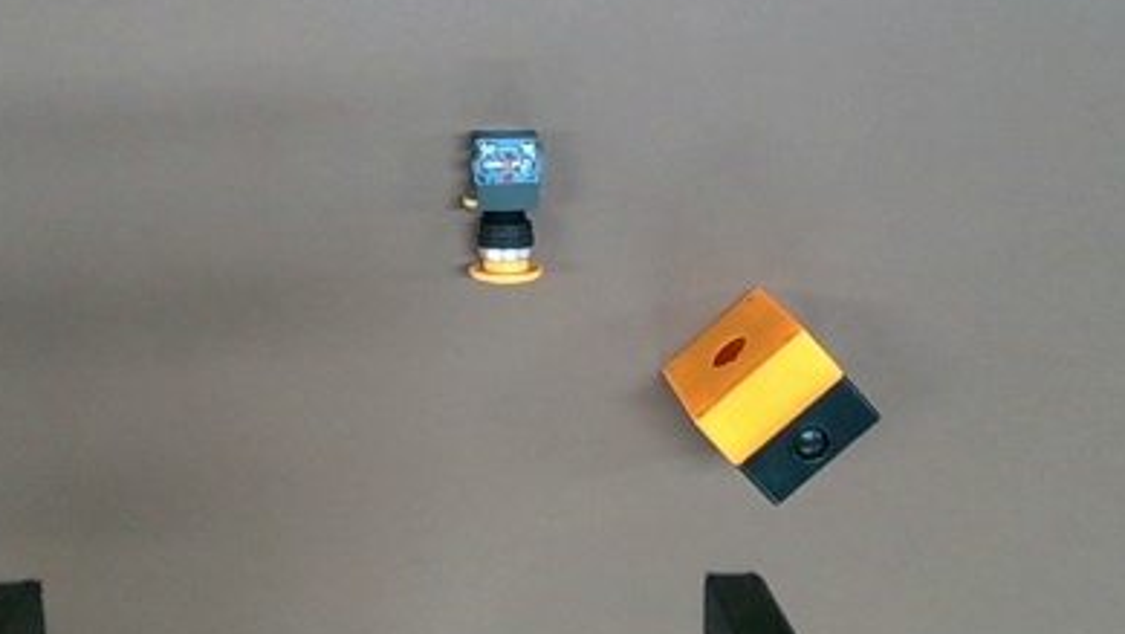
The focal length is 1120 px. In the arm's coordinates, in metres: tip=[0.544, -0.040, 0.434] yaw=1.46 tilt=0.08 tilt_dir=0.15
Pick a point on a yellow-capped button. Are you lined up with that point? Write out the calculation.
Yellow-capped button: pixel (510, 201)
Going straight down, the gripper lands at: (404, 146)
Gap right in the image: about 0.054 m
Gap up in the image: about -0.025 m
Image right, in the arm's axes = (cos(yaw), sin(yaw)) = (cos(1.46), sin(1.46)) = (0.111, 0.994)
Image up, in the arm's axes = (-sin(yaw), cos(yaw)) = (-0.994, 0.111)
Move = gap right * image right + gap up * image up = 0.054 * (0.111, 0.994) + (-0.025) * (-0.994, 0.111) = (0.031, 0.051) m
Goal = tip + move = (0.544, -0.040) + (0.031, 0.051) = (0.575, 0.011) m
Distance to move = sqrt(0.031^2 + 0.051^2) = 0.060 m
Lined up (within 0.02 m)? 0.060 >= 0.02, so no
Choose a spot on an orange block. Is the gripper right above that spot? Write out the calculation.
Orange block: pixel (762, 389)
Going straight down, the gripper lands at: (404, 146)
Gap right in the image: about 0.175 m
Gap up in the image: about -0.112 m
Image right, in the arm's axes = (cos(yaw), sin(yaw)) = (cos(1.46), sin(1.46)) = (0.111, 0.994)
Image up, in the arm's axes = (-sin(yaw), cos(yaw)) = (-0.994, 0.111)
Move = gap right * image right + gap up * image up = 0.175 * (0.111, 0.994) + (-0.112) * (-0.994, 0.111) = (0.131, 0.162) m
Goal = tip + move = (0.544, -0.040) + (0.131, 0.162) = (0.675, 0.122) m
Distance to move = sqrt(0.131^2 + 0.162^2) = 0.208 m
Lined up (within 0.02 m)? 0.208 >= 0.02, so no
